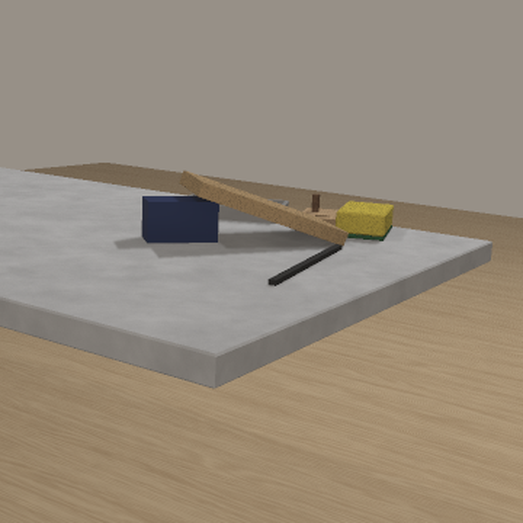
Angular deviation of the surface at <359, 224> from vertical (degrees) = 0
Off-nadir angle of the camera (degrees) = 77
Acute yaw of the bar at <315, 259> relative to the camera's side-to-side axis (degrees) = 67
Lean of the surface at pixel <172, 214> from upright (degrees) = 0
